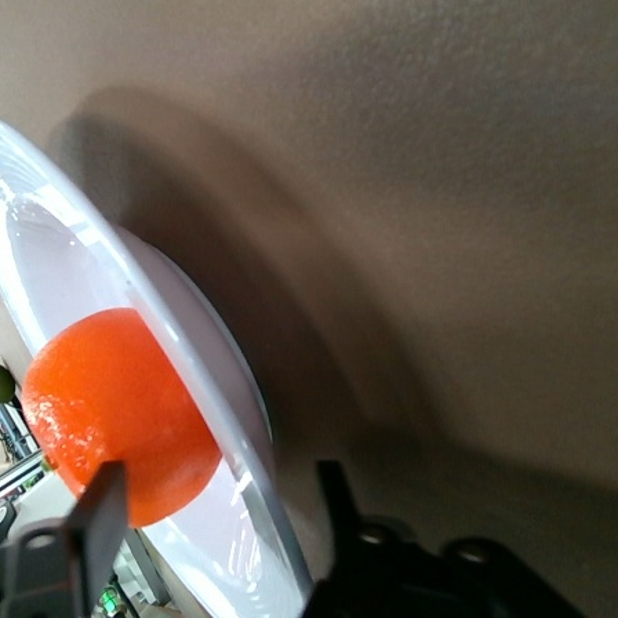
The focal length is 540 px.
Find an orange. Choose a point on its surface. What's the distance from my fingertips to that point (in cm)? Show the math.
Where the fingertips would meet: pixel (220, 483), depth ≈ 16.4 cm
Orange: pixel (106, 397), depth ≈ 15.7 cm
Ahead = object depth - fingertip depth = 15.7 - 16.4 = -0.7 cm
Right of the fingertips ≈ -3.3 cm
Down from the fingertips ≈ -2.8 cm
Total distance = √(ahead² + right² + down²) = √((-0.7)² + (-3.3)² + (-2.8)²) = 4.4 cm
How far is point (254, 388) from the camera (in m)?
0.157
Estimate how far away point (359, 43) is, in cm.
8.4
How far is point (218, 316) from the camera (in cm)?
16.6
